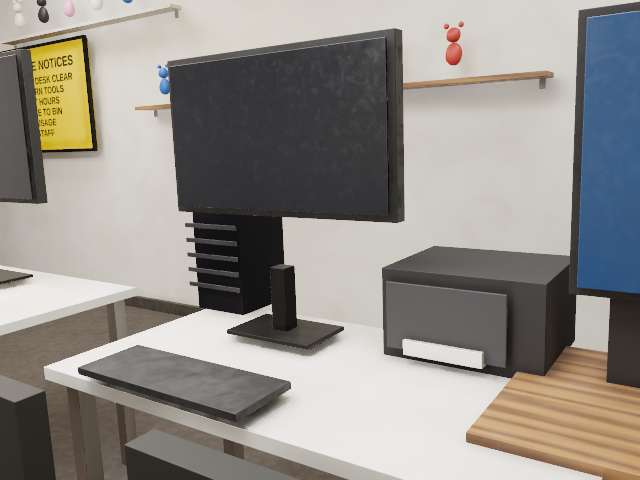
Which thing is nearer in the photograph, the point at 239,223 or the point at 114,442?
the point at 239,223

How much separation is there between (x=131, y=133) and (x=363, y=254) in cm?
218.8

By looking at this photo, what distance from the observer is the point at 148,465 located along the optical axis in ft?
2.903

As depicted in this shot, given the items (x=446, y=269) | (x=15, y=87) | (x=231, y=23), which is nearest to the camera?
(x=446, y=269)

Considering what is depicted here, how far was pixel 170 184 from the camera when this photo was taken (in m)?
4.498

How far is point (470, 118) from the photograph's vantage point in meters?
3.158

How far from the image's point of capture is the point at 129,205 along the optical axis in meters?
4.798

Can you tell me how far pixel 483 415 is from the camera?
115.5cm

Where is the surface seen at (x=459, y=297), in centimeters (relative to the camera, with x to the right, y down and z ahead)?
(32.2, 13.3, 138.8)

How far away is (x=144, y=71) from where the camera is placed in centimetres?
445.9

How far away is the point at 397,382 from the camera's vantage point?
1373 mm

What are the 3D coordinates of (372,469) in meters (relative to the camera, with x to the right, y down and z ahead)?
(0.089, 0.390, 1.020)

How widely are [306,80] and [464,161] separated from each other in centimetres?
191.1

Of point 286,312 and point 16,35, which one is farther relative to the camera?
point 16,35

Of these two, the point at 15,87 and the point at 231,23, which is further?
the point at 231,23

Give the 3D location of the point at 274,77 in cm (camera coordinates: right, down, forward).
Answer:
(-11.6, -41.5, 153.3)

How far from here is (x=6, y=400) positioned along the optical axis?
1.093 meters

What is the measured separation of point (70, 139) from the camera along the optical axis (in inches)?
194.06

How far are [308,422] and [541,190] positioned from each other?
2.231 meters

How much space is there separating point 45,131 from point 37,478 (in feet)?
15.023

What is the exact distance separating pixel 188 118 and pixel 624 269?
1188 millimetres

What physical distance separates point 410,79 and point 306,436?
256.1cm

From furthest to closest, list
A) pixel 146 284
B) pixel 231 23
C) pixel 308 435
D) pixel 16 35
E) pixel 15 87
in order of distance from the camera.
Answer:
1. pixel 16 35
2. pixel 146 284
3. pixel 231 23
4. pixel 15 87
5. pixel 308 435
